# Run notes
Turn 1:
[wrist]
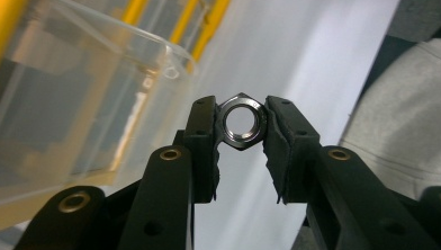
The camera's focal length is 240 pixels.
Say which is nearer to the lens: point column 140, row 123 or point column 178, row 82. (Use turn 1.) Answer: point column 140, row 123
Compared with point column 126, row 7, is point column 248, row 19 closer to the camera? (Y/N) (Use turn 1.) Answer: N
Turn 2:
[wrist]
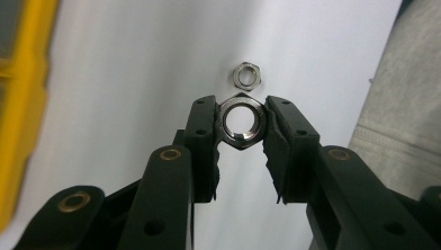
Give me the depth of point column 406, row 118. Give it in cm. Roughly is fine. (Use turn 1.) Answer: 38
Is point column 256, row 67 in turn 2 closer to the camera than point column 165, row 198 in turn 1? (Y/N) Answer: N
